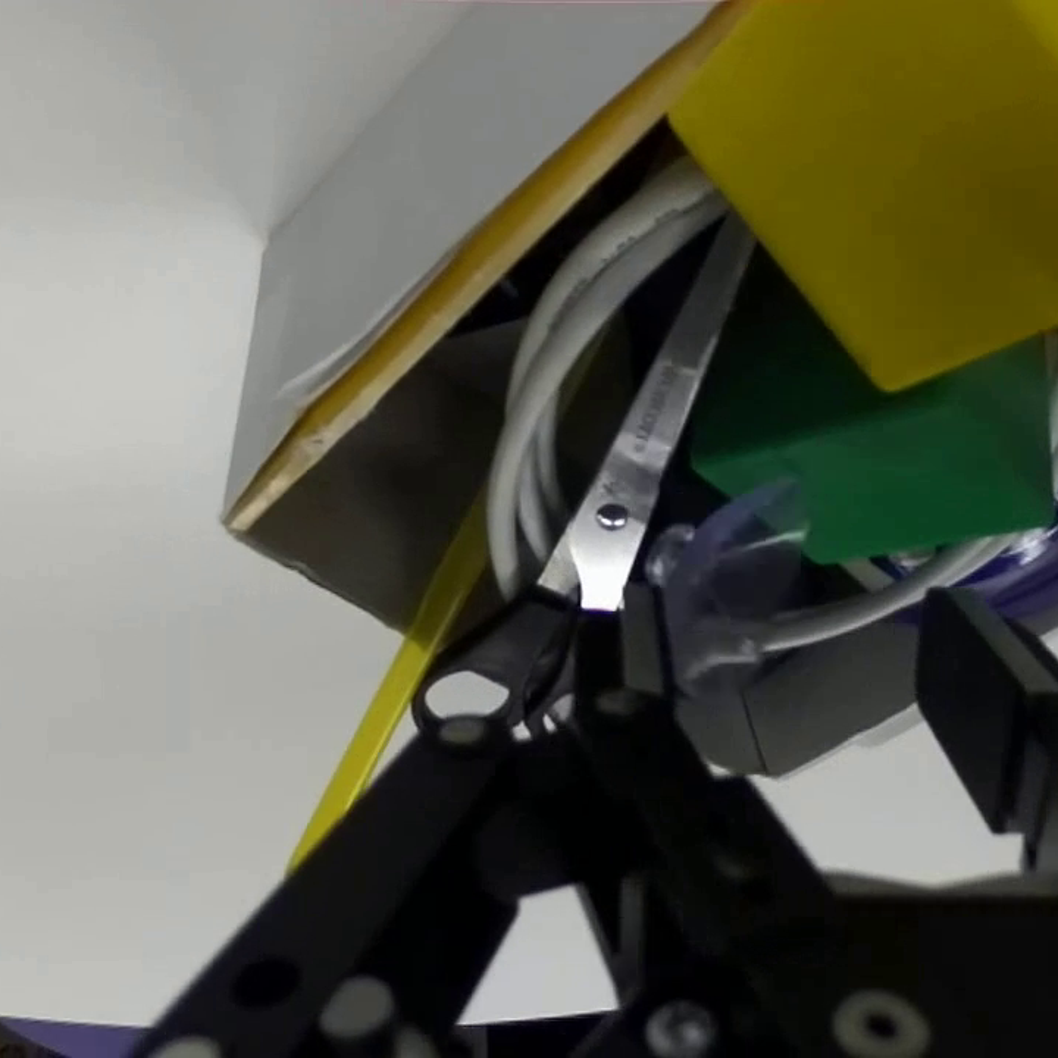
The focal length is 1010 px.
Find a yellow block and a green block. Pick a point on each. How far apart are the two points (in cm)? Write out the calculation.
Yellow block: pixel (966, 177), depth ≈ 10.7 cm
Green block: pixel (907, 457), depth ≈ 17.2 cm
Difference across the image ≈ 2.9 cm
Depth difference = 17.2 − 10.7 = 6.5 cm
Distance = √(difference across the image² + depth difference²) = √(2.9² + 6.5²) = 7.1 cm
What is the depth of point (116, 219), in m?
0.242
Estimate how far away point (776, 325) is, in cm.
17.4
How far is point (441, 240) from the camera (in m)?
0.160
